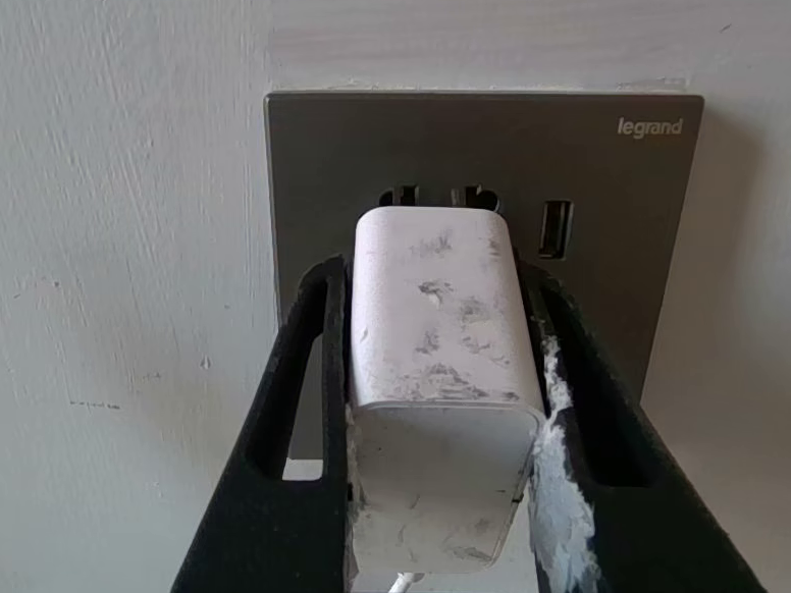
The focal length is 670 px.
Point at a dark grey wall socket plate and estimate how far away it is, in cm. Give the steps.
Position in the image: (577, 158)
Opposite edges: (270, 161), (673, 245)
Apparent size = √((673 − 270)² + (245 − 161)²) = 412 px
True size ≈ 8.6 cm
Distance = focal length × true size ÷ apparent size = 670 × 8.6 ÷ 412 = 14.0 cm
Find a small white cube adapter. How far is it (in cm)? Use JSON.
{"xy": [445, 397], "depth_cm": 8.8}
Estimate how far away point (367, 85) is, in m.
0.132
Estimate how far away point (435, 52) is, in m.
0.130
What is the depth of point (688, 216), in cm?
14.3
